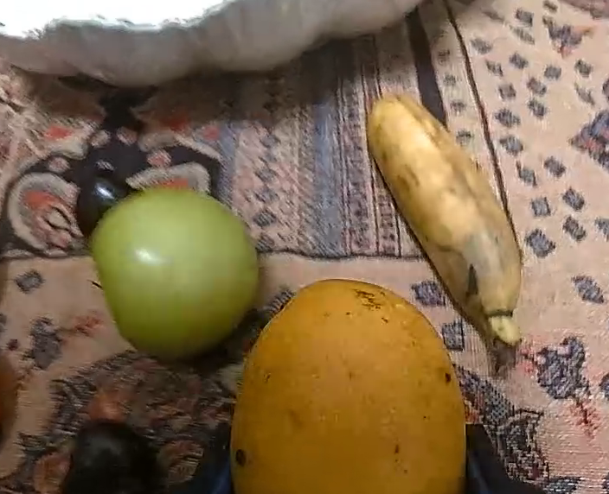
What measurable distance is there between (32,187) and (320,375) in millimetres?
170

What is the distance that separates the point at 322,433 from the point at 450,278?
77 mm

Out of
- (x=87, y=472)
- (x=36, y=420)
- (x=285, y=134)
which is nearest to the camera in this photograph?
(x=87, y=472)

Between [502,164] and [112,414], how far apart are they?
0.159m

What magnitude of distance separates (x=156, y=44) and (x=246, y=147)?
55 mm

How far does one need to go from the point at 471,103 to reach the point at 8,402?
0.208 m

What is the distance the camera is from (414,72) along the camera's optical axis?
21.8 cm

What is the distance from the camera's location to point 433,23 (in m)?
0.236

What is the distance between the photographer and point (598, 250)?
0.164 m

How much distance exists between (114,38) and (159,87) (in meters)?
0.069

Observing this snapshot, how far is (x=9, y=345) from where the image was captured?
16.8cm

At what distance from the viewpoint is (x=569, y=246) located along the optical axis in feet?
0.544

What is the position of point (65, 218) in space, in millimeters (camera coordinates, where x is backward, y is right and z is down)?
(-196, -94, -13)

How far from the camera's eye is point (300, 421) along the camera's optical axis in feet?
0.302

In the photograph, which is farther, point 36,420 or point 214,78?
point 214,78

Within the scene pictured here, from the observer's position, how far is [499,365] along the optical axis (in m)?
0.147

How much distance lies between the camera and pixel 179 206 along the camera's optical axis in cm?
14.1

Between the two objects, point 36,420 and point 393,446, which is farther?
point 36,420

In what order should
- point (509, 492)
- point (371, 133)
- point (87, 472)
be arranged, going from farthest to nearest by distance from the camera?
point (371, 133), point (87, 472), point (509, 492)

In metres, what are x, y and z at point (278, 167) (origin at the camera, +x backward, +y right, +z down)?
(-0.196, -0.010, -0.029)

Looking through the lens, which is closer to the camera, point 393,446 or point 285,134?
point 393,446

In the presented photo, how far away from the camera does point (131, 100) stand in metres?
0.227

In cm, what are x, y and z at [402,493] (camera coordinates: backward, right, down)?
(-8.6, 1.7, 4.4)
